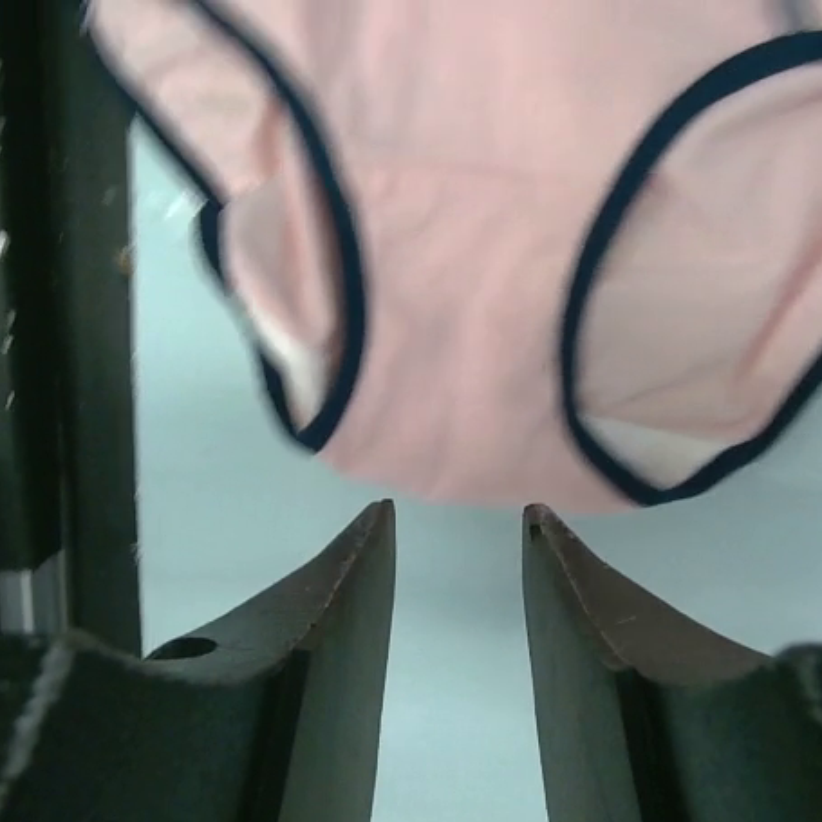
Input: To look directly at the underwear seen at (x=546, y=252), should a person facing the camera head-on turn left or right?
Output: left
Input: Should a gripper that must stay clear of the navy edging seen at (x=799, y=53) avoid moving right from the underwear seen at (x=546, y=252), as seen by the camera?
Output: yes
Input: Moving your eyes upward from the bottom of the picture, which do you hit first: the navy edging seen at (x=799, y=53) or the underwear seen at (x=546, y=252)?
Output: the underwear
